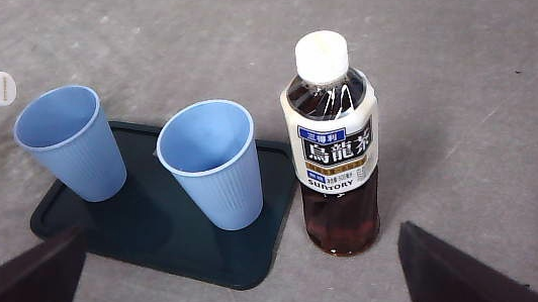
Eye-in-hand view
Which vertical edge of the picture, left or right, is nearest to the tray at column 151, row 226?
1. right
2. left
2.
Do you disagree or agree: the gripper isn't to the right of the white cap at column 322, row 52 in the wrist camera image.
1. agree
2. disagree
1.
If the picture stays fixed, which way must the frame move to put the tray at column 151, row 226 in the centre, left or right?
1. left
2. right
1.
